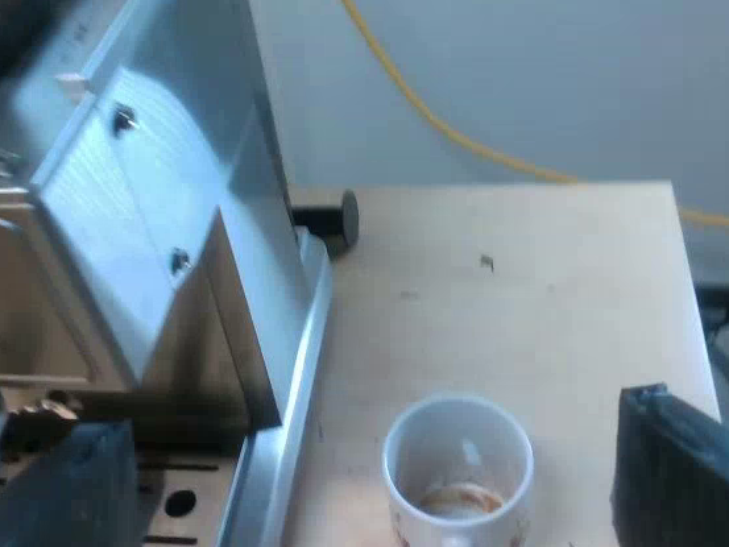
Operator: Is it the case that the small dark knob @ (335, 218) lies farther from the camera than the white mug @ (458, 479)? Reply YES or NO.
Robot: YES
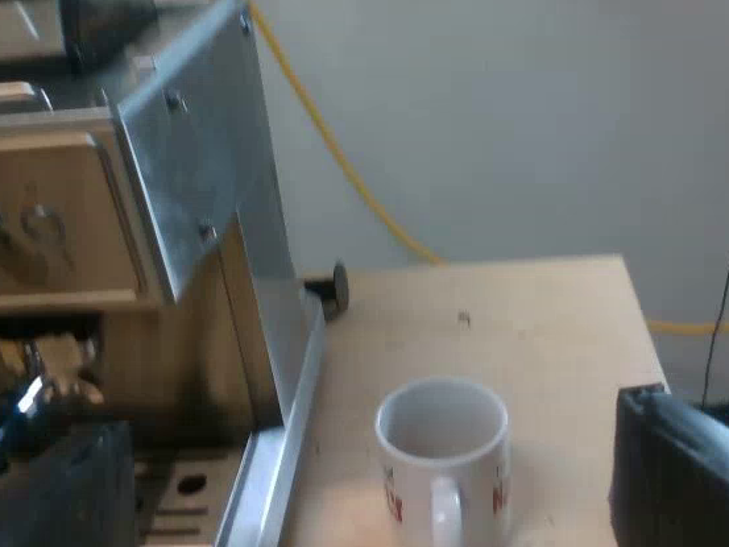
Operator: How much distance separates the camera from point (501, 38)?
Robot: 1.207 m
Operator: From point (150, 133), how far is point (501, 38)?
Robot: 0.934 m
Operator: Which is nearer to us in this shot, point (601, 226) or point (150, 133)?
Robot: Point (150, 133)
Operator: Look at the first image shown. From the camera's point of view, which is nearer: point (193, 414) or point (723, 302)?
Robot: Point (193, 414)
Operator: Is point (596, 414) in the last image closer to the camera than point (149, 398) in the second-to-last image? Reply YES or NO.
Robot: NO
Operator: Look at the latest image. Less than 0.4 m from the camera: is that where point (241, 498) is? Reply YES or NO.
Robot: NO
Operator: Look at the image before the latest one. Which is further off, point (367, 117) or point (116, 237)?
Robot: Point (367, 117)
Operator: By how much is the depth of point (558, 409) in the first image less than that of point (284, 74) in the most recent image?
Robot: 0.683 m
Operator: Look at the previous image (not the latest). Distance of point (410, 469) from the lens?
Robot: 0.464 m
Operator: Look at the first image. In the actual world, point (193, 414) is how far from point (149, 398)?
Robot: 0.029 m
